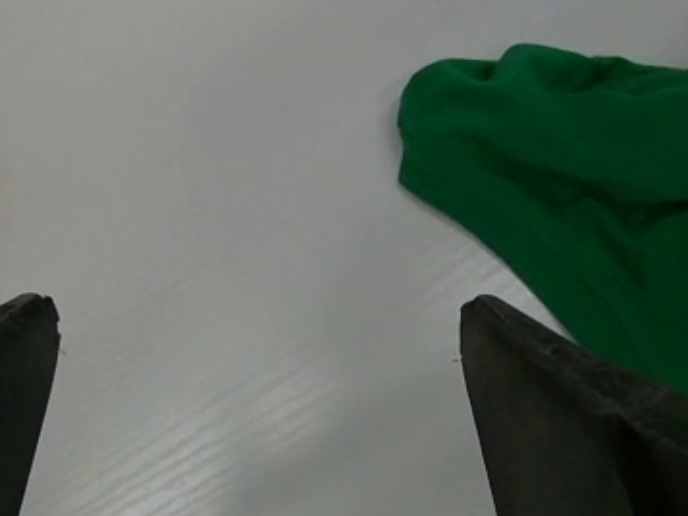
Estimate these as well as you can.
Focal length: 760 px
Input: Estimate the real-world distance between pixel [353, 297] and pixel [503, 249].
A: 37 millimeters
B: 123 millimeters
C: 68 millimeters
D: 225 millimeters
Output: C
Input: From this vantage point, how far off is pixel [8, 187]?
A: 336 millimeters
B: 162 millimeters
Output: A
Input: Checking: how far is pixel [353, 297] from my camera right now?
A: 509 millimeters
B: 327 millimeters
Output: B
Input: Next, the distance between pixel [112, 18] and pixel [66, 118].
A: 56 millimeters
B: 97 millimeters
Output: A
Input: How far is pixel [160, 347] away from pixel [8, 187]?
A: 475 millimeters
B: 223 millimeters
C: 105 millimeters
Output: C
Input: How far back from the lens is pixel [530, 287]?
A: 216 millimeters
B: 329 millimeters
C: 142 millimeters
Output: B
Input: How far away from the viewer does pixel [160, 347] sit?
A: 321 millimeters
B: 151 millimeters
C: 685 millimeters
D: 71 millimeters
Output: A
